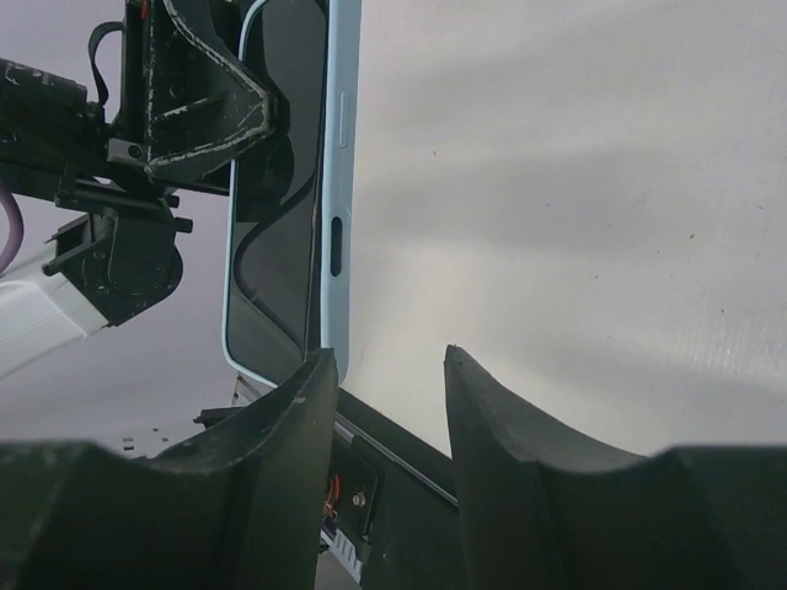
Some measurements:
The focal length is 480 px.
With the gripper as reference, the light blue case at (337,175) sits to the left.
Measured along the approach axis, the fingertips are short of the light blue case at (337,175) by 2 in.
